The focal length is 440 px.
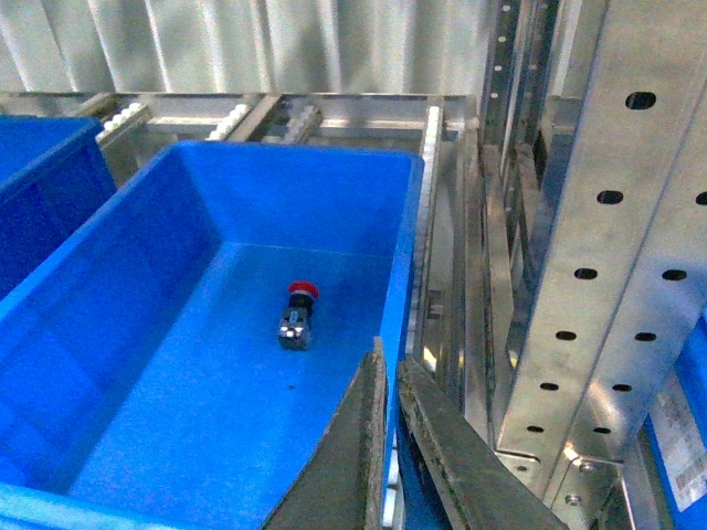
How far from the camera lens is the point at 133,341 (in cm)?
52.8

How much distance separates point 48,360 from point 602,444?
0.486 meters

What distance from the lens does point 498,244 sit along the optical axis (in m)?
0.692

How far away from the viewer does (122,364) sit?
51.1 cm

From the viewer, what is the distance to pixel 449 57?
94.2 cm

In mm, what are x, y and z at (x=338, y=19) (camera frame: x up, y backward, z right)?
(557, -968, -34)

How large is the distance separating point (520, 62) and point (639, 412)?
2.487ft

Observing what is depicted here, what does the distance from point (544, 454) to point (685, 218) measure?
0.218 metres

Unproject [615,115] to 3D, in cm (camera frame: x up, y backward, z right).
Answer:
(6.8, -19.2, 11.5)

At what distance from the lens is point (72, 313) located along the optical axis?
437mm

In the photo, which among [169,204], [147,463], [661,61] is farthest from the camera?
[169,204]

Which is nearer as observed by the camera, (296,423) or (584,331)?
(584,331)

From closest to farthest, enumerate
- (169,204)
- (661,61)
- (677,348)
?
(661,61)
(677,348)
(169,204)

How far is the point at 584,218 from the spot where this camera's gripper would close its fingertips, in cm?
17.2

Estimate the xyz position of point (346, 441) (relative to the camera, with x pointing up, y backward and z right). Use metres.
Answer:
(-0.028, -0.071, -0.001)

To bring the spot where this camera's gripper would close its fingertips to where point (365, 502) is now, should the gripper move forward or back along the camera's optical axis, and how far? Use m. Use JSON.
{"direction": "back", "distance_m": 0.040}

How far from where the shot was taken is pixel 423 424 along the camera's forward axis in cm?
7.6

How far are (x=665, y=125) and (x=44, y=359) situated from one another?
502mm

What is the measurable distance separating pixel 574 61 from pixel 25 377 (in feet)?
1.578

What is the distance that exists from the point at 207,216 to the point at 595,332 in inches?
22.15

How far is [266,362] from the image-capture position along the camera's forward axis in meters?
0.521

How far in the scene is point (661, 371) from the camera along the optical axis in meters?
0.276

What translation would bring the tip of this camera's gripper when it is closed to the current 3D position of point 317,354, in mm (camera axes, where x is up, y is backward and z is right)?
(-78, -425, -51)

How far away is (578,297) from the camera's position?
0.252m

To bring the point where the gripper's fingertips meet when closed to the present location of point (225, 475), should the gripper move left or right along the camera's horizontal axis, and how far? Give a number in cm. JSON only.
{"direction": "left", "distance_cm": 13.2}

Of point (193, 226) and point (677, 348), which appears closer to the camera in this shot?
point (677, 348)

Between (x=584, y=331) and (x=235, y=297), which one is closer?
(x=584, y=331)
